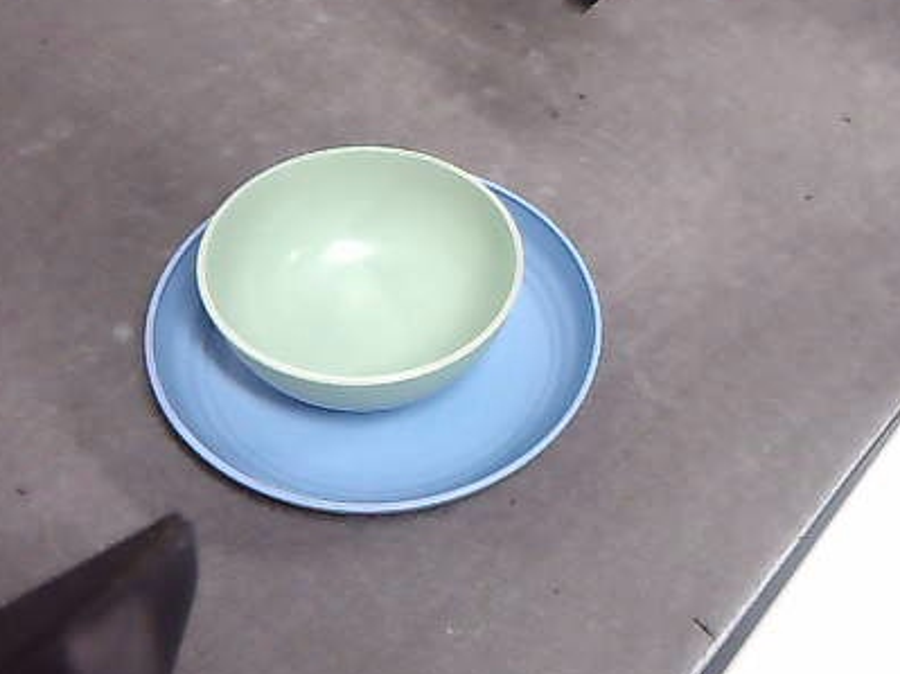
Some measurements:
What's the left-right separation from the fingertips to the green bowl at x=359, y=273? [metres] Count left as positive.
+0.109

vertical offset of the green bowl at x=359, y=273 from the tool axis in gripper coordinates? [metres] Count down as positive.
+0.097

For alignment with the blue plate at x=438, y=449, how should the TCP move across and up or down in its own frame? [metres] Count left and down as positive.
+0.063, +0.153

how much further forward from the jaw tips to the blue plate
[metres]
0.294

